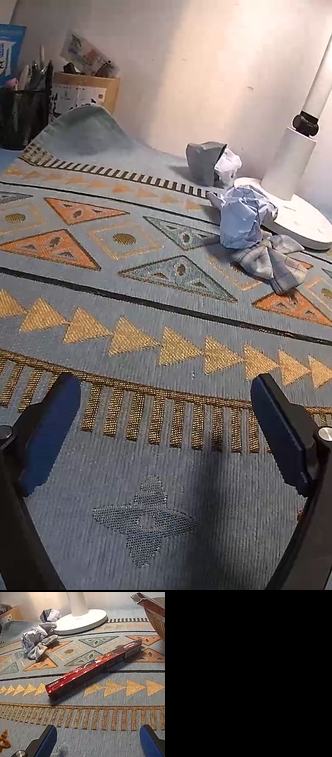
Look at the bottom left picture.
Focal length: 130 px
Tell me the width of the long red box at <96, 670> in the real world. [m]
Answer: 0.022 metres.
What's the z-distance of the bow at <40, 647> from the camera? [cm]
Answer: 24.5 centimetres.
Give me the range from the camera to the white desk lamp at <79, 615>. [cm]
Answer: 34.3 centimetres.
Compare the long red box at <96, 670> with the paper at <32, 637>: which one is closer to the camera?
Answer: The long red box.
